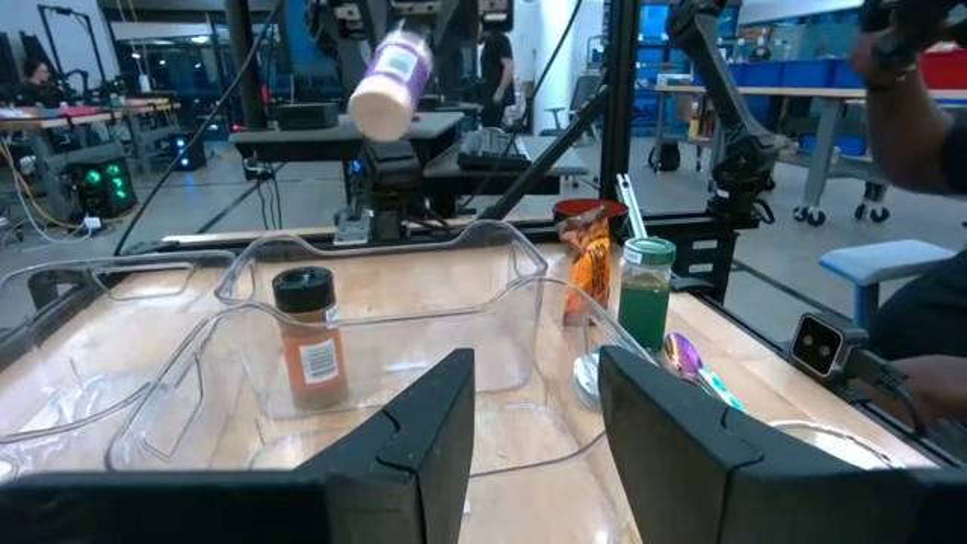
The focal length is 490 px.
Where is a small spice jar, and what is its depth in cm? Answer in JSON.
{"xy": [304, 286], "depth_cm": 36.2}
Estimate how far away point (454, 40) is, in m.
0.473
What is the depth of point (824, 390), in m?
0.412
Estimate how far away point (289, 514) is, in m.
0.035
